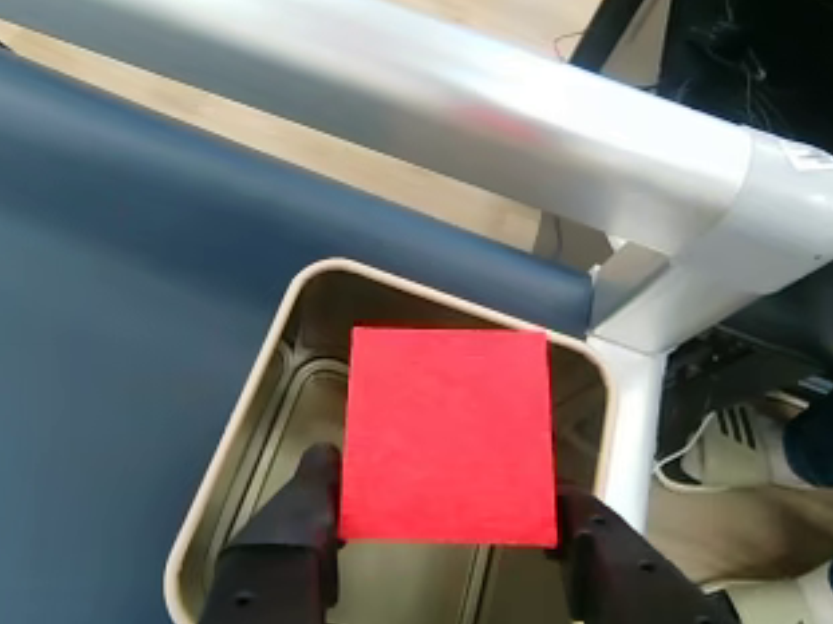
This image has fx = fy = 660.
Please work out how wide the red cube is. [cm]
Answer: 4
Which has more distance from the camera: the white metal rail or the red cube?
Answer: white metal rail
